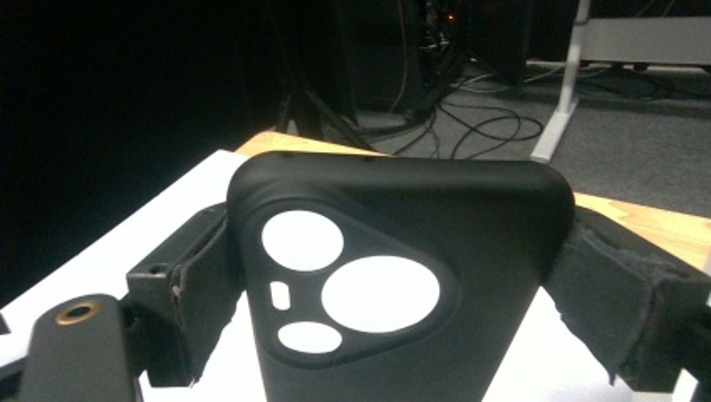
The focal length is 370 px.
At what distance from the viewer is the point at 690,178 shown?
1.207 m

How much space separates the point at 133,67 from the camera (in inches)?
39.58

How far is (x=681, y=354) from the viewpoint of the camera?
0.066 metres

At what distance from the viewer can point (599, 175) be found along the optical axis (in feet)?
4.238

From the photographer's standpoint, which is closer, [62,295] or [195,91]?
[62,295]

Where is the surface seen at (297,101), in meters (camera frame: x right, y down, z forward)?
(-0.246, -0.427, 1.573)

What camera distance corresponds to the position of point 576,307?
8.0cm

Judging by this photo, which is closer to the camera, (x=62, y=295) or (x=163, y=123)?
(x=62, y=295)

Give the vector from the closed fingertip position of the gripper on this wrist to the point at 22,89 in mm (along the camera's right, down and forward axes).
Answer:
(-730, -247, 675)

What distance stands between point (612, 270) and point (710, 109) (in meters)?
1.955

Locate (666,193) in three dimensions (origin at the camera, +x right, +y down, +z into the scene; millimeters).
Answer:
(1017, -22, 1180)

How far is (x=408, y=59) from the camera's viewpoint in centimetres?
150.0

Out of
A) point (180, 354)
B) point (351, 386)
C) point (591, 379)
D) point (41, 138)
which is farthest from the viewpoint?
point (41, 138)

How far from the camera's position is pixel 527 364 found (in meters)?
0.274

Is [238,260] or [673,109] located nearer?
[238,260]

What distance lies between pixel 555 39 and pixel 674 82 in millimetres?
535

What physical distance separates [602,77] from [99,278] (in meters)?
2.097

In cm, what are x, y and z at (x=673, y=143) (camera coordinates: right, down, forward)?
(118.0, -21.1, 134.0)

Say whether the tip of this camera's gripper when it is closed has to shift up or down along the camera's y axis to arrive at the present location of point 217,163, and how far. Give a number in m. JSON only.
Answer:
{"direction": "up", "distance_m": 0.065}

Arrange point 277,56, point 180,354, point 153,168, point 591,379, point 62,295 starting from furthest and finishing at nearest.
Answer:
point 277,56, point 153,168, point 62,295, point 591,379, point 180,354

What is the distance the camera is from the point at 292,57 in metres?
1.472

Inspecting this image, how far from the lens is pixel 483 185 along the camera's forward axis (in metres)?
0.077

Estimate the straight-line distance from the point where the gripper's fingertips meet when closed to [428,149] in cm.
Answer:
153.3

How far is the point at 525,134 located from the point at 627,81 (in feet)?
2.063

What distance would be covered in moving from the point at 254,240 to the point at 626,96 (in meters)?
2.007

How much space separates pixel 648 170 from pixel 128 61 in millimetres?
1692

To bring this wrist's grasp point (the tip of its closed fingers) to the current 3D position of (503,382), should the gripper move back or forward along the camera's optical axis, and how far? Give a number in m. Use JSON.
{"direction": "forward", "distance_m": 0.156}
